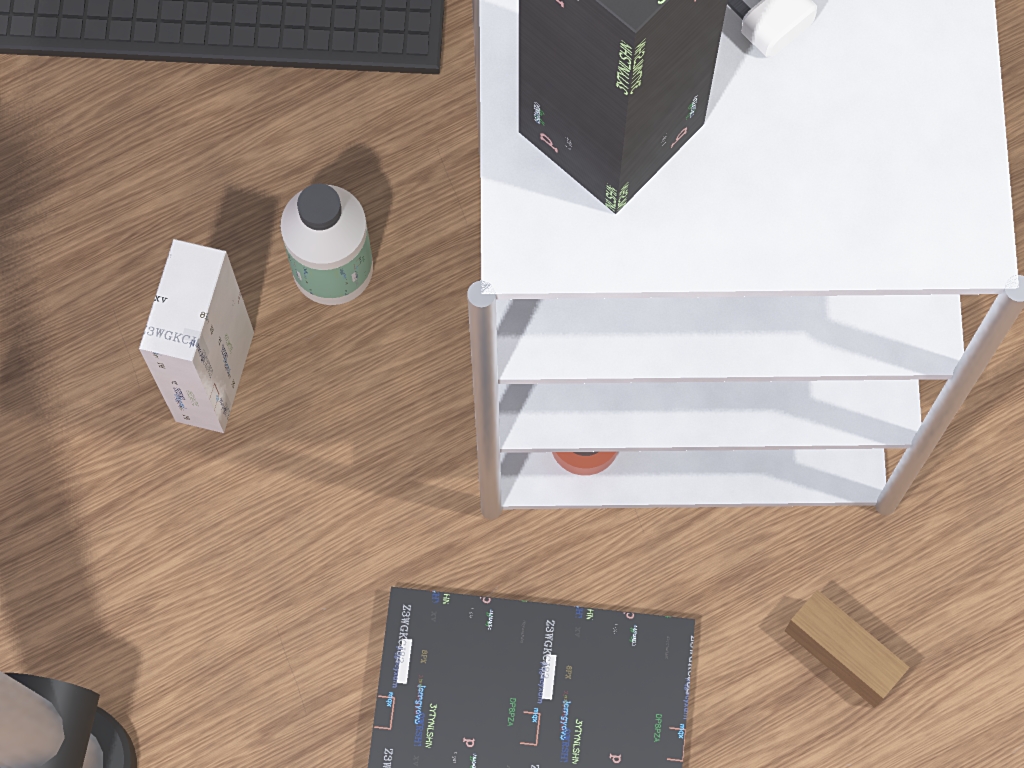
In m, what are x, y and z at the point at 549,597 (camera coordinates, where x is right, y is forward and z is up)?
(0.027, 1.600, -0.152)

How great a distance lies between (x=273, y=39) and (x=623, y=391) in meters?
0.438

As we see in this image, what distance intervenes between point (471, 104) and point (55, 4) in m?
0.329

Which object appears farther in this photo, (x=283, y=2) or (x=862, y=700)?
(x=283, y=2)

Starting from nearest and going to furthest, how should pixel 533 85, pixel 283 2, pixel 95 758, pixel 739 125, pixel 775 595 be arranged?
pixel 533 85 → pixel 739 125 → pixel 95 758 → pixel 775 595 → pixel 283 2

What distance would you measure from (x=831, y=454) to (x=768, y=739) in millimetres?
211

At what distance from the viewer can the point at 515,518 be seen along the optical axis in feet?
5.306

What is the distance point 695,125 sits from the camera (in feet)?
3.946

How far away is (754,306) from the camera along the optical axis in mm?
1342

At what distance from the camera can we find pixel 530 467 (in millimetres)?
1620

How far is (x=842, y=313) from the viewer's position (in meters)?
1.341

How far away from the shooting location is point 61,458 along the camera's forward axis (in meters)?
1.632

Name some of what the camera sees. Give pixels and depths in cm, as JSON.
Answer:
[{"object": "block", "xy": [846, 648], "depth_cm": 154.8}]

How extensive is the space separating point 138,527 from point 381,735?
0.236 m

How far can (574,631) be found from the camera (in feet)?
5.159

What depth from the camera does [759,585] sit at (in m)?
1.602

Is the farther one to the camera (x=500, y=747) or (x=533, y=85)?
(x=500, y=747)

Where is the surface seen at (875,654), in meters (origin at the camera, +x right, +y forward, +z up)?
(0.250, 1.547, -0.186)
